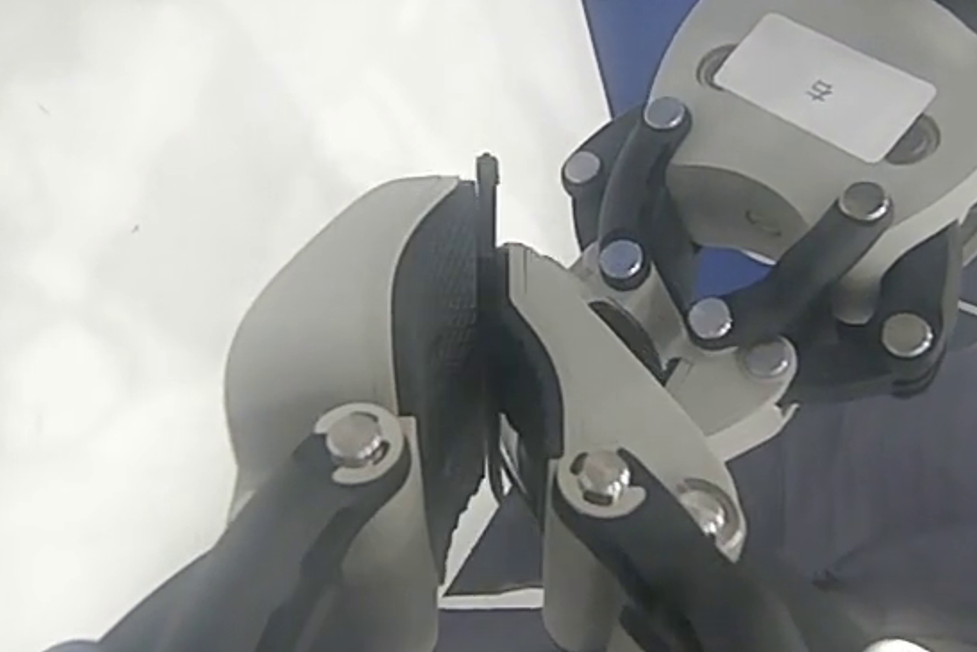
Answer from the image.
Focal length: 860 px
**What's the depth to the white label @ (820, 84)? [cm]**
Approximately 16.9 centimeters.

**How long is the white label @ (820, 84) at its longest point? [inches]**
I make the white label @ (820, 84) about 1.5 inches.

